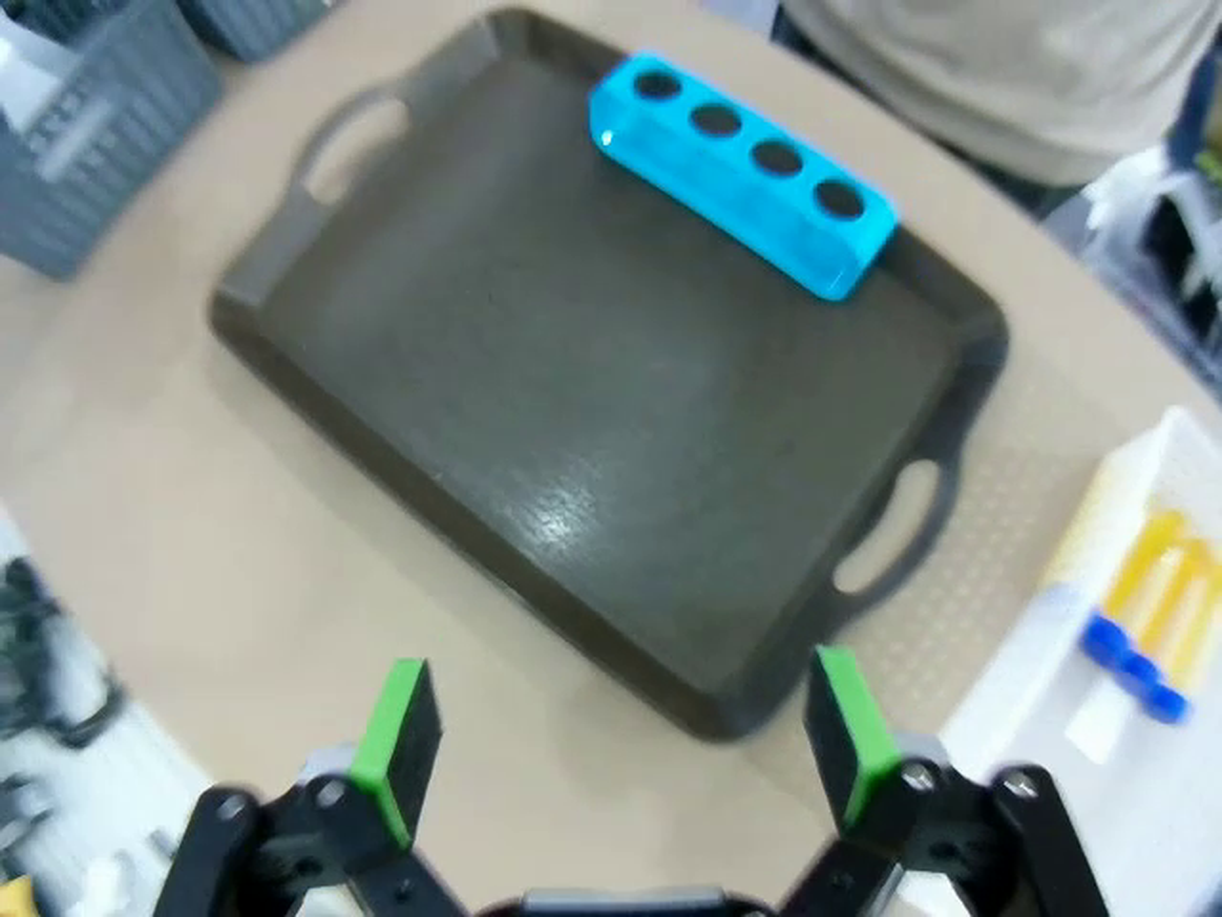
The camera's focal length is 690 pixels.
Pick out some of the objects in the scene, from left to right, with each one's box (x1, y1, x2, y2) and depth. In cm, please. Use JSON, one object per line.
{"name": "gray plastic basket", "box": [0, 0, 221, 279], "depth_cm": 33.3}
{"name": "dark brown tray", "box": [212, 11, 1006, 737], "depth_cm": 35.9}
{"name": "blue plastic holder", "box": [590, 55, 897, 300], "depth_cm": 31.9}
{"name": "white plastic bin", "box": [905, 407, 1222, 917], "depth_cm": 30.8}
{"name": "yellow tube with blue cap", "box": [1081, 510, 1188, 669], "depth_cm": 30.2}
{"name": "yellow tube with blue cap", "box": [1115, 539, 1211, 701], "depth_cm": 29.8}
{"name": "yellow tube with blue cap", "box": [1144, 560, 1222, 724], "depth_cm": 30.1}

